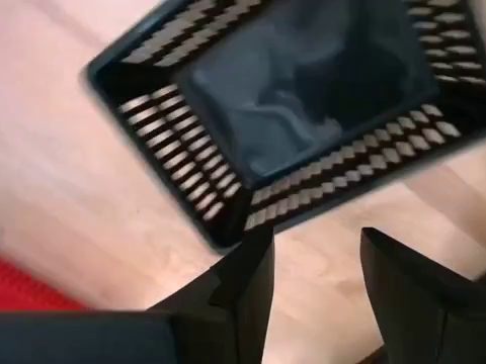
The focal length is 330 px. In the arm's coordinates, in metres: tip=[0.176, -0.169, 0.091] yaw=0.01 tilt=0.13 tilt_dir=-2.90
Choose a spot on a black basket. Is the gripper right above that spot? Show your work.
Black basket: at (231, 203)
Spot straight below the gripper: (331, 153)
Gap right in the image ≈ -0.063 m
Gap up in the image ≈ -0.032 m
Image right, in the arm's axes = (cos(yaw), sin(yaw)) = (cos(0.01), sin(0.01)) = (1.000, 0.010)
Image up, in the arm's axes = (-sin(yaw), cos(yaw)) = (-0.010, 1.000)
Move = gap right * image right + gap up * image up = -0.063 * (1.000, 0.010) + (-0.032) * (-0.010, 1.000) = (-0.063, -0.033) m
New position = tip + move = (0.176, -0.169) + (-0.063, -0.033) = (0.113, -0.202) m
Length of the move = sqrt((-0.063)^2 + (-0.033)^2) = 0.071 m
Lined up (within 0.02 m)? 0.071 >= 0.02, so no
